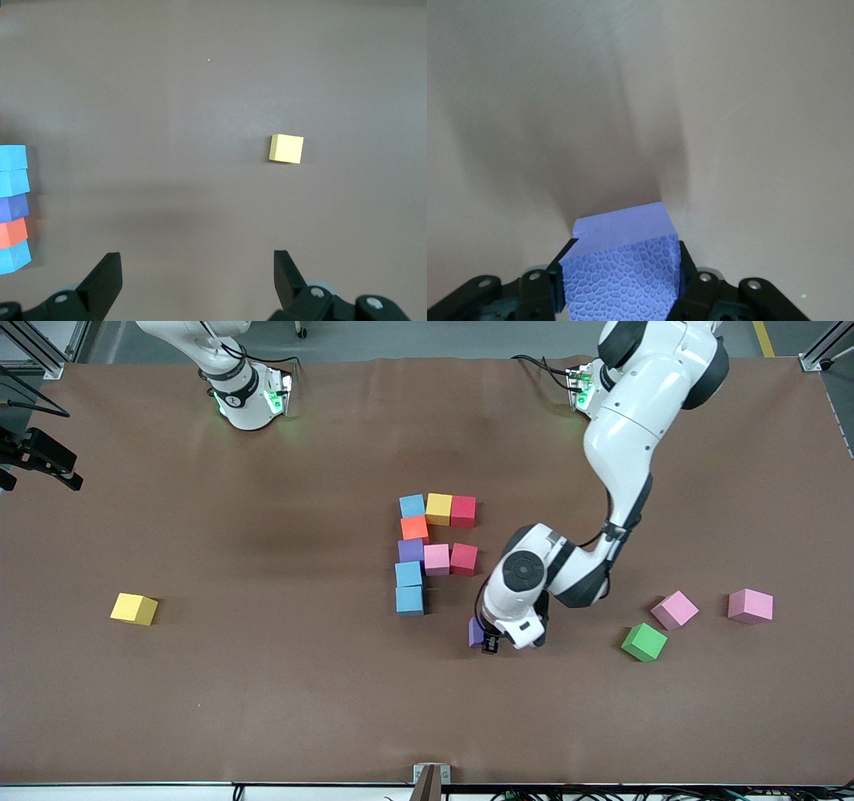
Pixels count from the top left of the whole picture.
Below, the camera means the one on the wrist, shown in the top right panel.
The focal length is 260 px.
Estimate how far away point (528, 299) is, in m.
0.09
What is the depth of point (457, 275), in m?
0.18
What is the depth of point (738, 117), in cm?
17.6
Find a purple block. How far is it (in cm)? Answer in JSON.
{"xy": [624, 267], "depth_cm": 12.0}
